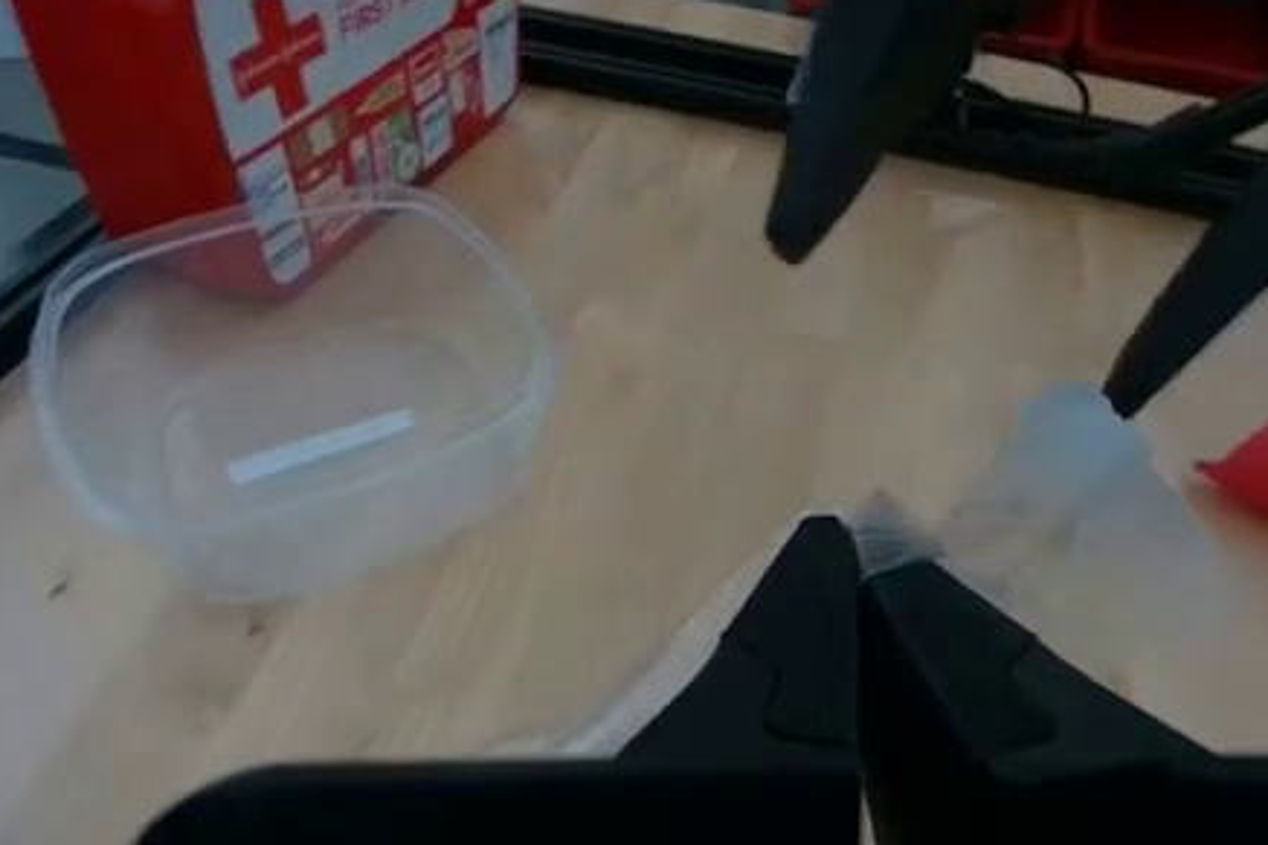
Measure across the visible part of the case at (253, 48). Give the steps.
Real size ≈ 23.8 cm
Edge pixels: (32, 53), (514, 43)
Size in the image = √((514 − 32)² + (53 − 43)²) = 482 px
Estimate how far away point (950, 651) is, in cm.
7.3
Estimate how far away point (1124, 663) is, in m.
0.353
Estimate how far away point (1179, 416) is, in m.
0.457
